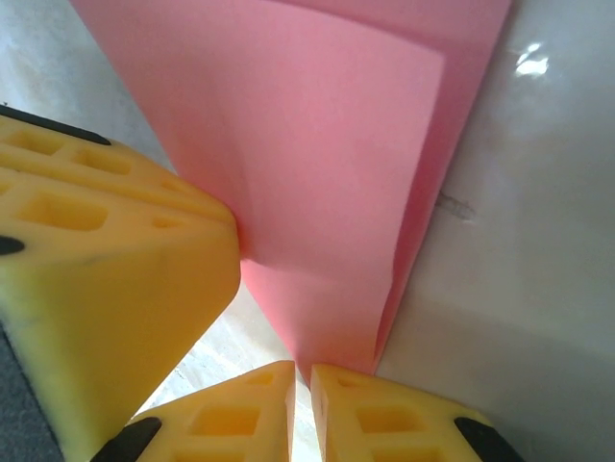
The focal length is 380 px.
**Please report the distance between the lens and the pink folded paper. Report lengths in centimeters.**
5.6 centimetres.

